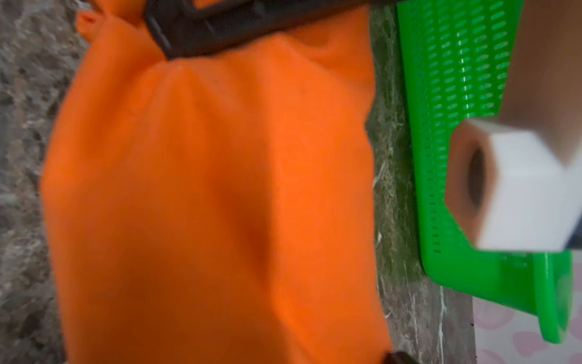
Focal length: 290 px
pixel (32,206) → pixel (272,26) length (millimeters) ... 95
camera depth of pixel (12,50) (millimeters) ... 88
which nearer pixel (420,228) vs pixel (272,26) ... pixel (272,26)
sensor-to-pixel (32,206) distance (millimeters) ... 87
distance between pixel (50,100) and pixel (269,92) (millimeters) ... 83
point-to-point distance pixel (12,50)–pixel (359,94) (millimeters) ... 115
